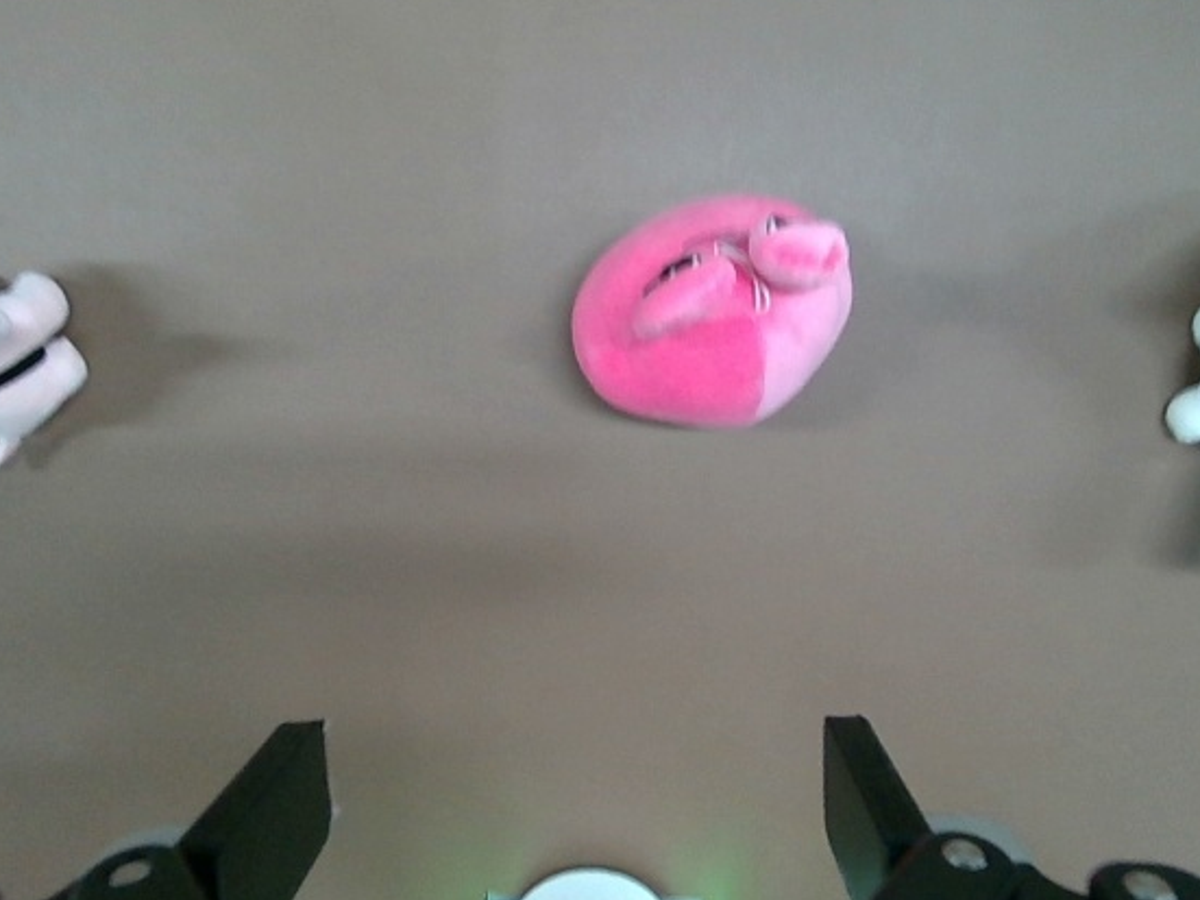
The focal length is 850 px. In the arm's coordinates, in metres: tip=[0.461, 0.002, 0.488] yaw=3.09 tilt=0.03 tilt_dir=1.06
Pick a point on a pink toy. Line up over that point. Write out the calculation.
Pink toy: pixel (711, 310)
Where the gripper would land: (621, 408)
Gap right in the picture: about 0.054 m
Gap up in the picture: about 0.076 m
Picture right, in the arm's axes = (cos(yaw), sin(yaw)) = (cos(3.09), sin(3.09)) = (-0.999, 0.052)
Picture up, in the arm's axes = (-sin(yaw), cos(yaw)) = (-0.052, -0.999)
Move = gap right * picture right + gap up * picture up = 0.054 * (-0.999, 0.052) + 0.076 * (-0.052, -0.999) = (-0.058, -0.073) m
Goal = tip + move = (0.461, 0.002) + (-0.058, -0.073) = (0.403, -0.071) m
Length of the move = sqrt((-0.058)^2 + (-0.073)^2) = 0.093 m
Lined up to begin with (within 0.02 m)? 0.093 >= 0.02, so no
